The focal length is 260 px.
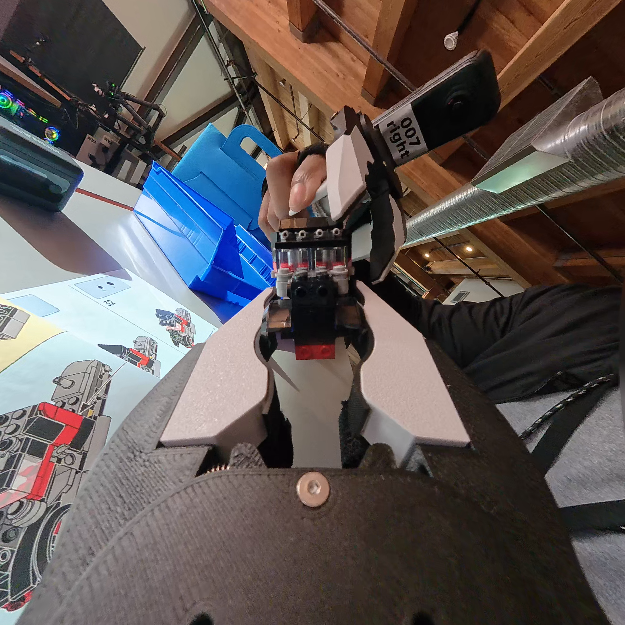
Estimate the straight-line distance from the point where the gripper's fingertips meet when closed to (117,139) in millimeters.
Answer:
5180

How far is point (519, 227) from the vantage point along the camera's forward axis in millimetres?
3791

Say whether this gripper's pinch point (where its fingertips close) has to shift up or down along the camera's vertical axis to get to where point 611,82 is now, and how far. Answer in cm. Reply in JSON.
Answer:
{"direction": "up", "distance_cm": 172.4}

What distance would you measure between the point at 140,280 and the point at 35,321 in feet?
0.670

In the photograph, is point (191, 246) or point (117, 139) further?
point (117, 139)

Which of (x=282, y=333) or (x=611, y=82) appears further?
(x=611, y=82)

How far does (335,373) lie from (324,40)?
4.751 m

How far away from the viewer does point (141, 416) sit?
6.8 cm

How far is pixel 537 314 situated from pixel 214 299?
45.2cm

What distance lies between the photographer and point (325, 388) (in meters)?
0.437

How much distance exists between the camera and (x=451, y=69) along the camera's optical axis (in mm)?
186

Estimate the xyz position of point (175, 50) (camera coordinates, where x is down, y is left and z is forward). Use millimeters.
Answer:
(-4010, 2101, 4015)

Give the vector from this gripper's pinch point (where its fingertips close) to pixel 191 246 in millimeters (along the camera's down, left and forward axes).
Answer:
(-83, 183, 245)

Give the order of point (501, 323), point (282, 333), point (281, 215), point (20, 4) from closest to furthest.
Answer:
point (282, 333) < point (281, 215) < point (501, 323) < point (20, 4)

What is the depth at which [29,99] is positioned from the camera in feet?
7.666

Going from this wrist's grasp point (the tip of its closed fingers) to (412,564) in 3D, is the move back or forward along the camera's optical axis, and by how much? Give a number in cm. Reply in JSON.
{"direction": "back", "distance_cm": 11.1}

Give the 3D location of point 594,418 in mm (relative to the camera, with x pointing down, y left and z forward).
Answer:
(89, -236, 219)

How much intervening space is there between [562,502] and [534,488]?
24.4 cm

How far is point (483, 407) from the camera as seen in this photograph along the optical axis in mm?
70

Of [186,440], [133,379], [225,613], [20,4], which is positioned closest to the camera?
[225,613]

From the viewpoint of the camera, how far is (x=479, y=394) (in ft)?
0.240

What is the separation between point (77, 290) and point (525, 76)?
10.458 ft

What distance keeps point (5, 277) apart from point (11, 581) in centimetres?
19.1

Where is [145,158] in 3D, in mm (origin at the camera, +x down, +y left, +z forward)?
(-2395, 2598, 4075)

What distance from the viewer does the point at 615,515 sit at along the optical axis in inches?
6.85

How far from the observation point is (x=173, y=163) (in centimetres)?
454.4

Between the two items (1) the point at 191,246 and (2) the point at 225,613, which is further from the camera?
(1) the point at 191,246
